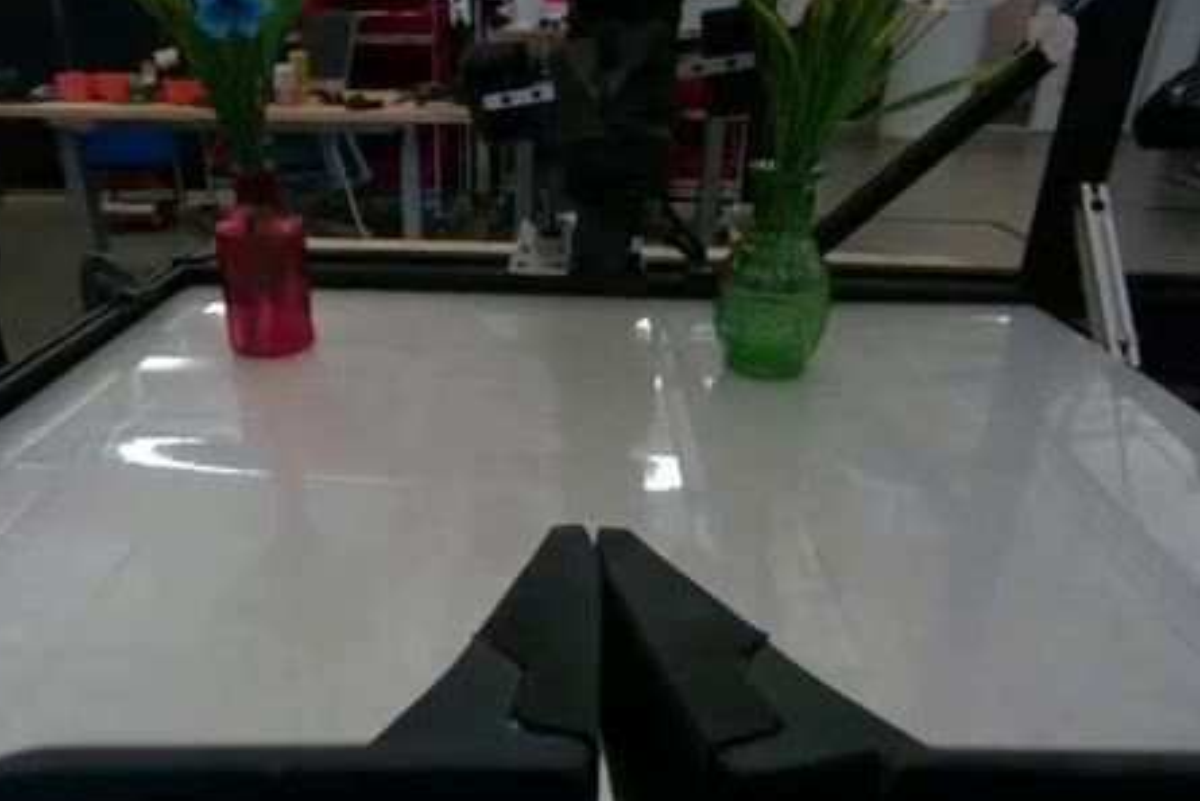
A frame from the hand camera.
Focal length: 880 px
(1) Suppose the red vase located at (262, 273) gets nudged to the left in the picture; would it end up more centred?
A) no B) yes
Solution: A
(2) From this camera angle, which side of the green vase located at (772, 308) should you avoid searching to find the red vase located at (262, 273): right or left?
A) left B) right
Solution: B
